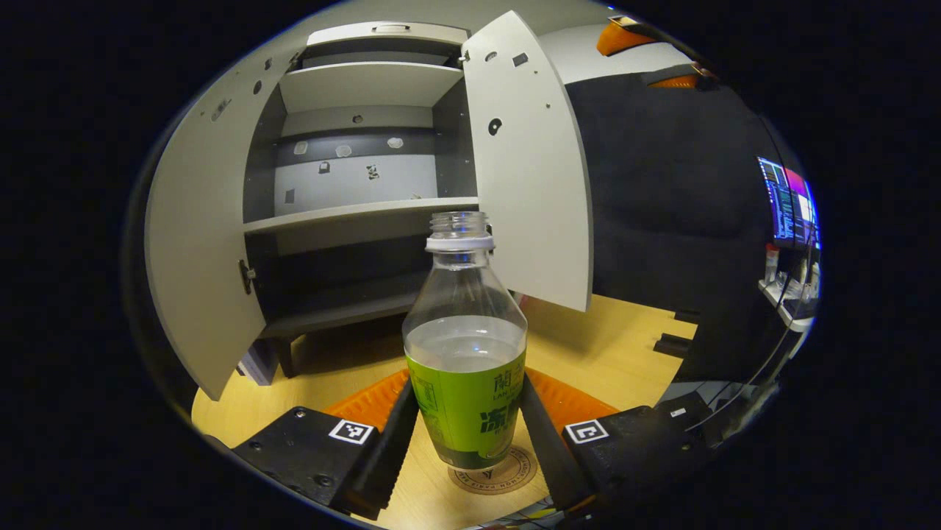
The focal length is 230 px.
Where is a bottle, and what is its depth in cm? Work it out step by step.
Pixel: (465, 321)
Opposite edges: (403, 341), (526, 341)
Size in the image = 526 - 403 = 123 px
Real size ≈ 5.8 cm
Distance = focal length · real size / size in the image = 230 · 5.8 / 123 = 10.8 cm
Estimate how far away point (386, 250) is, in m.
0.620
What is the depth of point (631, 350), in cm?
34.7
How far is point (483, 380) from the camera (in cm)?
9.2
